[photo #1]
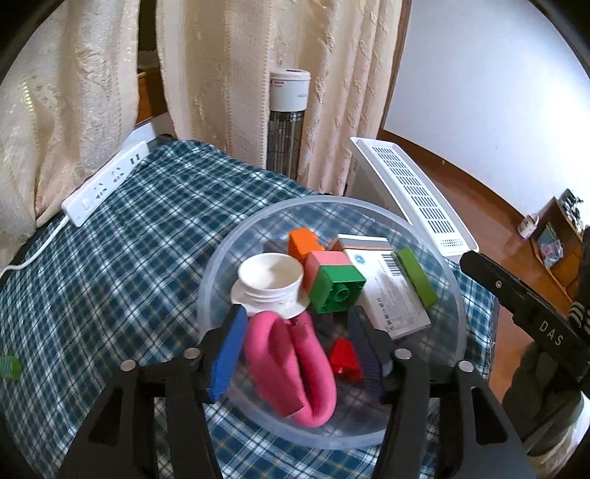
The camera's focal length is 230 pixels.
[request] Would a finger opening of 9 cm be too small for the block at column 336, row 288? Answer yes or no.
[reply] no
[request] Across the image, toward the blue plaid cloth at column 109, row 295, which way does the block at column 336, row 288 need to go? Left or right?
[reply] left
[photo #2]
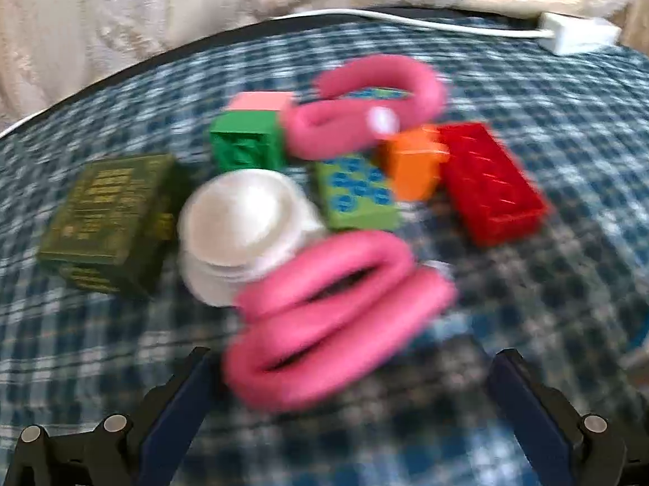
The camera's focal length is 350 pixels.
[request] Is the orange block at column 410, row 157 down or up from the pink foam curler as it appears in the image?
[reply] up
